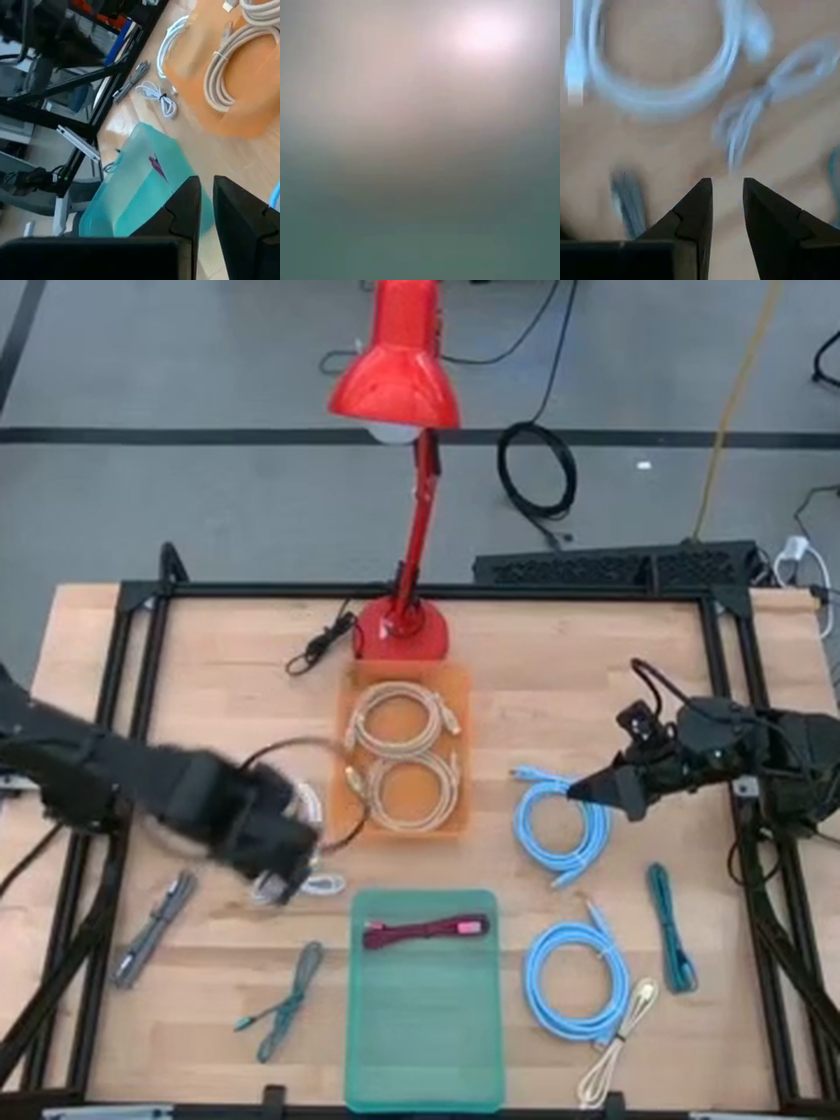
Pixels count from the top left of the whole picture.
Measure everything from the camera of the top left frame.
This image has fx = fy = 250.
**Question:** As seen in the photo, which lies farther from the camera: the surface at (257, 94) or the surface at (17, 150)?
(1) the surface at (257, 94) (2) the surface at (17, 150)
**Answer:** (2) the surface at (17, 150)

**Question:** In terms of distance to the camera, which is greater: the surface at (88, 95) or the surface at (149, 110)?
(1) the surface at (88, 95) (2) the surface at (149, 110)
**Answer:** (1) the surface at (88, 95)

**Question:** In this picture, how far from the camera is the surface at (218, 215)?
(1) 15.3 inches (2) 1.6 inches (3) 7.3 inches (4) 3.5 inches
**Answer:** (4) 3.5 inches

**Question:** From the camera's point of view, is the surface at (260, 65) more than 20 inches away?
(1) No (2) Yes
**Answer:** (1) No

**Question:** The surface at (75, 206) closer than 35 inches to the lens?
(1) No (2) Yes
**Answer:** (1) No

**Question:** Estimate, in the real 3D scene, the distance from the surface at (218, 215) to the surface at (75, 206).
(1) 21.8 inches (2) 201.4 inches (3) 45.8 inches (4) 96.0 inches
**Answer:** (3) 45.8 inches

